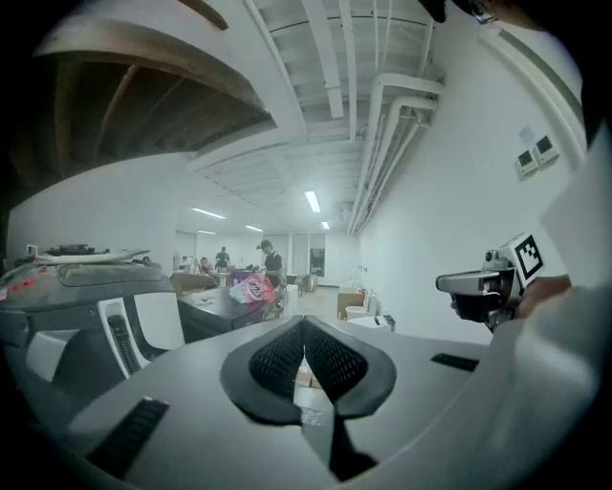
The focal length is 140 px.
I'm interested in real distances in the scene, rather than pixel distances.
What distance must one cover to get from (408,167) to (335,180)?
56.10 inches

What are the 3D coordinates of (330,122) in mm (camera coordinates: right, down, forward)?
(276, -1208, 1155)

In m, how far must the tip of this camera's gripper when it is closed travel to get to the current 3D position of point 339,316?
3.35

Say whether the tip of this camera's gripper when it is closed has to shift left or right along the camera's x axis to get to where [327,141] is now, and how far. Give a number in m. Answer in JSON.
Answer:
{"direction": "right", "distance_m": 0.244}

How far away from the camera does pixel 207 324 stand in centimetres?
57.1

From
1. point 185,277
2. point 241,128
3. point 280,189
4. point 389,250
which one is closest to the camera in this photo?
point 185,277

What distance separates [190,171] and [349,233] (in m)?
4.61

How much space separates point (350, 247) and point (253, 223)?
128.71 inches

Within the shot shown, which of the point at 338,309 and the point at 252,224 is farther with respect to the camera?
the point at 252,224

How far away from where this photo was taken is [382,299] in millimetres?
2343

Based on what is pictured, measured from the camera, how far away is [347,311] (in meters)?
2.69

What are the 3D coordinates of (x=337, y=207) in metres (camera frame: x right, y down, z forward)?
(0.953, -1.061, 3.827)

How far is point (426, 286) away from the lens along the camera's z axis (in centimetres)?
105.4

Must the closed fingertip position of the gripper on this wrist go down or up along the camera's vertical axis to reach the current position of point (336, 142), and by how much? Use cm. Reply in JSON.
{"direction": "up", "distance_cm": 108.4}

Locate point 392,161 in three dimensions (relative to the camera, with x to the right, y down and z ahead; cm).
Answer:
(105.1, -98.7, 138.3)

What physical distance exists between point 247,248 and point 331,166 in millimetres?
3487

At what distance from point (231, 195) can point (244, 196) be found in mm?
296

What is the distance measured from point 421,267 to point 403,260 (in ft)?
1.42

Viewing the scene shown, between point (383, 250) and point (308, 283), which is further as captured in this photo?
point (308, 283)

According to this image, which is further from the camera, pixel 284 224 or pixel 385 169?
pixel 284 224

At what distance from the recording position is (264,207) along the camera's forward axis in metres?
3.96

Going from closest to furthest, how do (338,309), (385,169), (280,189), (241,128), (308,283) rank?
(241,128) < (385,169) < (280,189) < (338,309) < (308,283)

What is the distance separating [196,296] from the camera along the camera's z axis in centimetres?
77.3

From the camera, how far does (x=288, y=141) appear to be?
4.379 feet

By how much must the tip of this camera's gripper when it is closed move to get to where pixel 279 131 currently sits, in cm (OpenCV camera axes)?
(-22.9, -117.6, 108.4)

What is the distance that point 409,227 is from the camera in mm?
1410

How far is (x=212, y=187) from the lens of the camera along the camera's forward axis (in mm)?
2625
